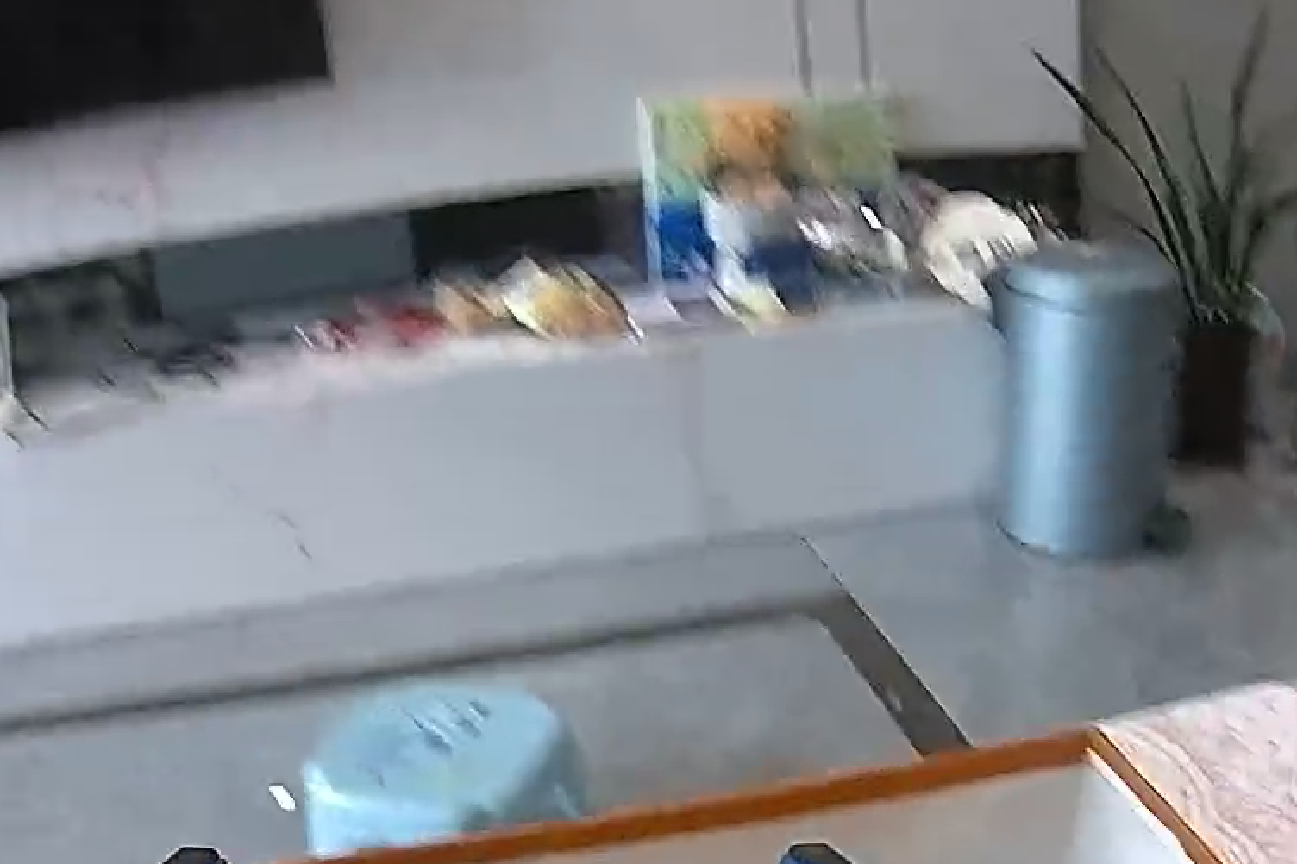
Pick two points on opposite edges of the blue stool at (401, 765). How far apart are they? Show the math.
Real size: about 24.0 cm
Endpoints: (302, 784), (570, 735)
Size in pixels = sqrt((570 - 302)^2 + (784 - 735)^2) = 272 px
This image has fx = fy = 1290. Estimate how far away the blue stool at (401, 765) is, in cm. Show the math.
Distance from the camera = focal length * real size / size in pixels = 1290 * 24.0 / 272 = 113.8 cm
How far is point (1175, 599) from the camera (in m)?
1.49
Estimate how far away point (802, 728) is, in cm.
136.5
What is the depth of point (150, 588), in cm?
171.9
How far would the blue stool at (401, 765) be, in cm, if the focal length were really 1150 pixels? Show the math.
Distance from the camera = focal length * real size / size in pixels = 1150 * 24.0 / 272 = 101.5 cm
